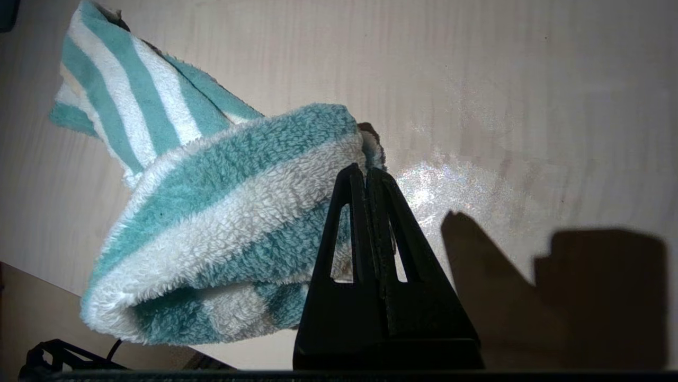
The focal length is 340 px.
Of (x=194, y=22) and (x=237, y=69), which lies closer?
(x=237, y=69)

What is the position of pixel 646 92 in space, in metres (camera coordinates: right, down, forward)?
(0.177, -0.058, 0.196)

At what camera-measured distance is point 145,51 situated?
0.334 metres

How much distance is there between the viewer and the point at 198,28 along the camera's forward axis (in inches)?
13.61

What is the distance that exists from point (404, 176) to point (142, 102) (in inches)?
10.46

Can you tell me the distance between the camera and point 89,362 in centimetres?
55.3

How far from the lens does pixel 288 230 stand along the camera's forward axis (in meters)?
0.175

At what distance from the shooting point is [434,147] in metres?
0.240

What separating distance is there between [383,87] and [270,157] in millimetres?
120

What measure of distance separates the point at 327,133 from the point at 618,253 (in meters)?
0.181

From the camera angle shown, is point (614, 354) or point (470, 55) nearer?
point (614, 354)

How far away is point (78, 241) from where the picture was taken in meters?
0.380

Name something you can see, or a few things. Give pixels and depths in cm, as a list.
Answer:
- cloth (232, 212): 16.5 cm

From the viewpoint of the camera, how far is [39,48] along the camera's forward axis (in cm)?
46.1

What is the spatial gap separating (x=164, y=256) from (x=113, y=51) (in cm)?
29.9

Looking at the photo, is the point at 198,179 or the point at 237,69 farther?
the point at 237,69

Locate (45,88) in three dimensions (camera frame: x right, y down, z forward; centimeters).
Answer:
(-38.8, -13.6, 44.3)

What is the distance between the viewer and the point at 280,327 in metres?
0.215
